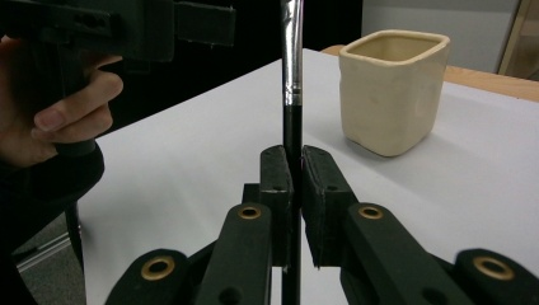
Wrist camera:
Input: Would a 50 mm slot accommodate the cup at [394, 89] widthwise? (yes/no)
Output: no
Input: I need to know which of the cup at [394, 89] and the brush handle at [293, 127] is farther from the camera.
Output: the cup
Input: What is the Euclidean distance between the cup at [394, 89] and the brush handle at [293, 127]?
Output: approximately 19.0 cm
